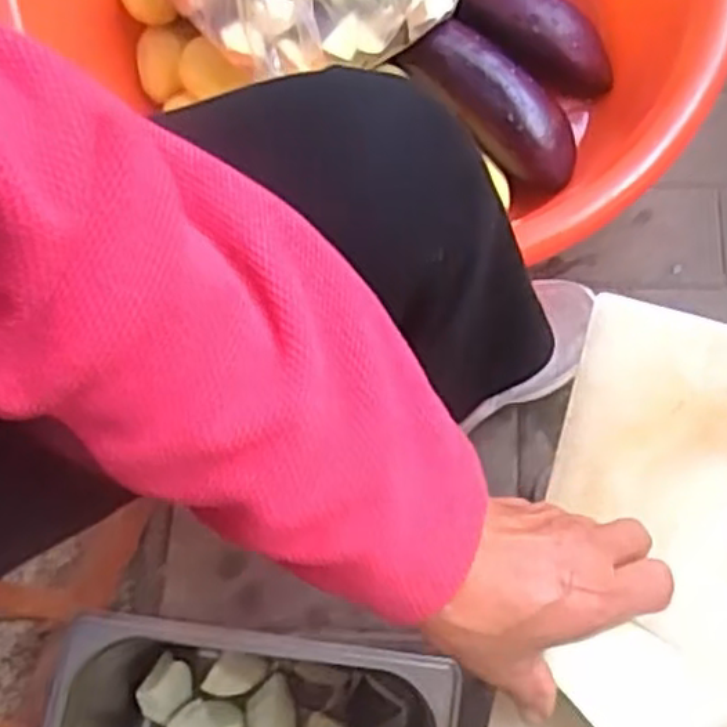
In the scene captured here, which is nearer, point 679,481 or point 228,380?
point 228,380

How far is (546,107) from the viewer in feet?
2.627

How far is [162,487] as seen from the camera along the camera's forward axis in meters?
0.342

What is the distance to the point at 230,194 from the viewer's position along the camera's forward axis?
341 millimetres

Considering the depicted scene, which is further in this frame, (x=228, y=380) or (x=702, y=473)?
(x=702, y=473)

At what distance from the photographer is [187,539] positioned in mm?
800

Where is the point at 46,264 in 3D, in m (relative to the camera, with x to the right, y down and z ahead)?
(-0.088, -0.029, 0.266)

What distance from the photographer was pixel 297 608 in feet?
2.588

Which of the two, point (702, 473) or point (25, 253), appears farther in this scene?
point (702, 473)

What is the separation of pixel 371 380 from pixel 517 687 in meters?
0.173

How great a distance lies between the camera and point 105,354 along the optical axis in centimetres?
29.9

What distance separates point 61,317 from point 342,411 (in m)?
0.107

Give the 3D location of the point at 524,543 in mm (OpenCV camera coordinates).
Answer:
(73, 78, 412)

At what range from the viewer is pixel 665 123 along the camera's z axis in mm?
633

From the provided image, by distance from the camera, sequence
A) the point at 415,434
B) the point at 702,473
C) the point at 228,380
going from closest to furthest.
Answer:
1. the point at 228,380
2. the point at 415,434
3. the point at 702,473

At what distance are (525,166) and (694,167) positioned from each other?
0.586 ft

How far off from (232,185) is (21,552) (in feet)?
0.729

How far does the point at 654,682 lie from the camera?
448 millimetres

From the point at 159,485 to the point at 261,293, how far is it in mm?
77

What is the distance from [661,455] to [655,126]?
0.269 m

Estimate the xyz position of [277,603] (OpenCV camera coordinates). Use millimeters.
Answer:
(-67, 192, 793)

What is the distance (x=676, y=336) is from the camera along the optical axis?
19.85 inches

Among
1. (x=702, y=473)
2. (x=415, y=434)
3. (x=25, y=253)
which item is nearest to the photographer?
(x=25, y=253)
